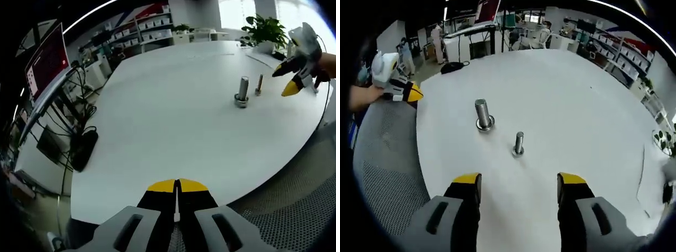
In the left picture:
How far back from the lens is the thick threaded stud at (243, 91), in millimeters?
198 millimeters
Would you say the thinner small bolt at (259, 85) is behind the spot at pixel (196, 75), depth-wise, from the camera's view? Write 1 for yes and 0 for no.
0
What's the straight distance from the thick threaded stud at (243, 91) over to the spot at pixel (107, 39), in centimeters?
407.7 centimeters
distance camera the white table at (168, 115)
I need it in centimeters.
25.3 centimeters
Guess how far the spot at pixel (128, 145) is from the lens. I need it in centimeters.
22.3 centimeters
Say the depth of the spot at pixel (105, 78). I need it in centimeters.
313.0 centimeters
